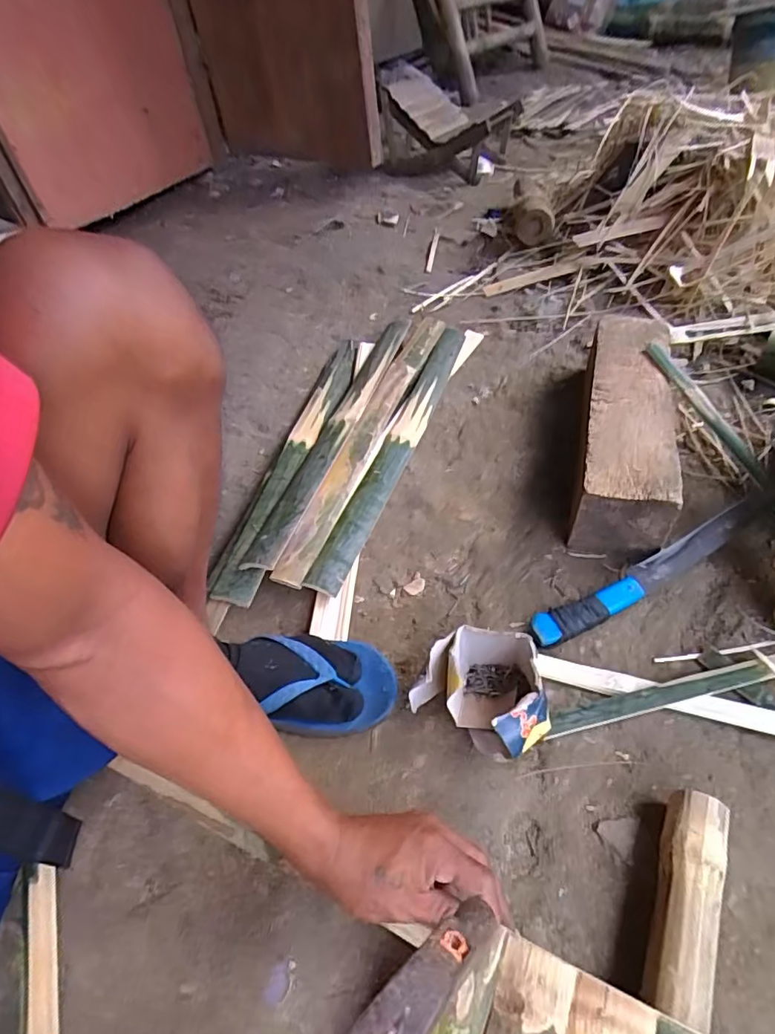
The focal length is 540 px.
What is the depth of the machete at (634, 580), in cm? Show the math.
Endpoints: (532, 637), (765, 505)
Physical size ≈ 31.1 cm
Size in pixels = sqrt((765 - 532)^2 + (637 - 505)^2) = 268 px
Distance from the camera = focal length * physical size / size in pixels = 540 * 31.1 / 268 = 62.7 cm
